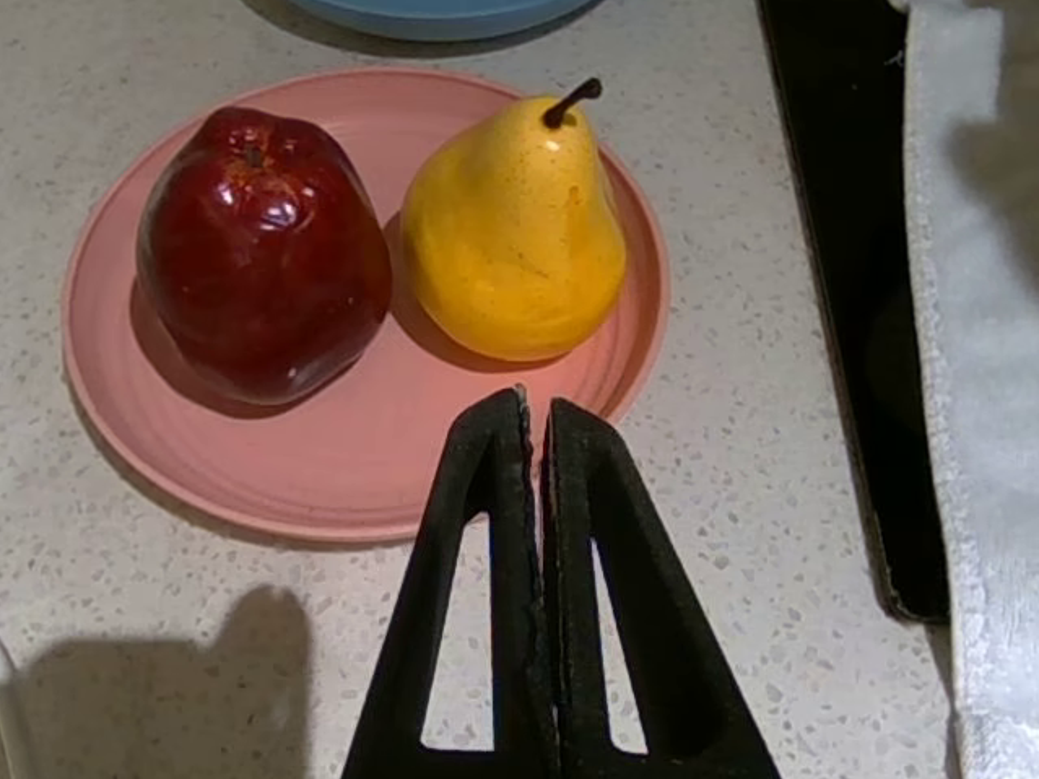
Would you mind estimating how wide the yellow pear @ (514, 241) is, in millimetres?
65 millimetres
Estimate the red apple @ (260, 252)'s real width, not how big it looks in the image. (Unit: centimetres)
6.8 centimetres
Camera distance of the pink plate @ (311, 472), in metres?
0.332 metres
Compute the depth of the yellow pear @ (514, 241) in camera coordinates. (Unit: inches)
12.4 inches
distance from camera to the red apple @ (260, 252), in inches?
11.1 inches
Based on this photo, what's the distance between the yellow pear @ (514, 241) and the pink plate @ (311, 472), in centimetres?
9.4 centimetres
